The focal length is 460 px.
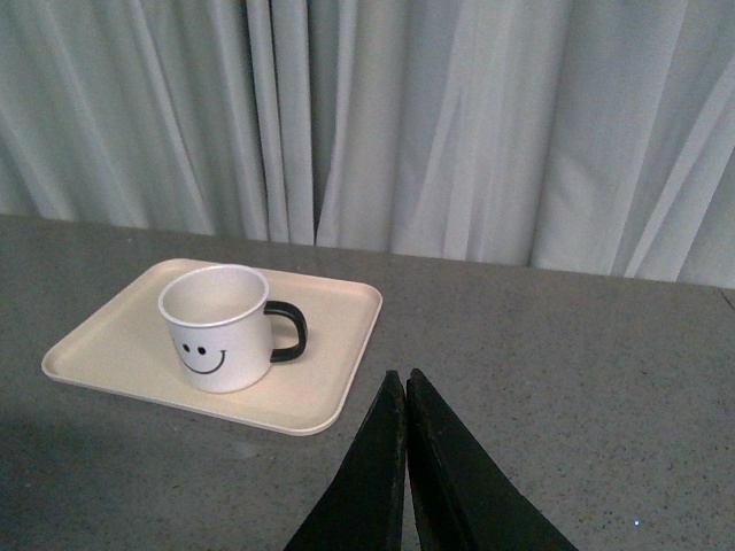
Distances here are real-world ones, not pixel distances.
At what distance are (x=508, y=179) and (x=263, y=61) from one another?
12.83 inches

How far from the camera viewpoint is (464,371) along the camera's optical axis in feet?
1.478

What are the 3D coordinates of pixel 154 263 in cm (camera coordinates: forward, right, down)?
(64.0, -30.0, -2.5)

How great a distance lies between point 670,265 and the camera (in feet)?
1.868

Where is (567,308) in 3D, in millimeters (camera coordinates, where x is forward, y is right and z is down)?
(542, 238, 32)

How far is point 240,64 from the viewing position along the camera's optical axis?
542mm

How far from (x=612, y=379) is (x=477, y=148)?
0.290 meters

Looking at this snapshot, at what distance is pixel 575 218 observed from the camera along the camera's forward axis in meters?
0.556

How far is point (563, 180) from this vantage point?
53.5 cm

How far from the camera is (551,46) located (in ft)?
1.563

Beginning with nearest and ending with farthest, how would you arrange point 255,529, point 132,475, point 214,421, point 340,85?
point 255,529 < point 132,475 < point 214,421 < point 340,85

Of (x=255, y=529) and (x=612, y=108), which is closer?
(x=255, y=529)

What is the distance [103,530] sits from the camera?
12.49 inches

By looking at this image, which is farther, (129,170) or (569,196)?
(129,170)

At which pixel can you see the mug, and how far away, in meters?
(219, 327), 0.374 meters

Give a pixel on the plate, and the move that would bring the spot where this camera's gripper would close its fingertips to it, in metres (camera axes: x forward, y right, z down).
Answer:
(334,346), offset (0.383, -0.043, 0.046)

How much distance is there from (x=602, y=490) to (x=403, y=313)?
265mm

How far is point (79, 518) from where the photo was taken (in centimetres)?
32.5

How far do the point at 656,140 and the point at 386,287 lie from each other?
1.120 ft
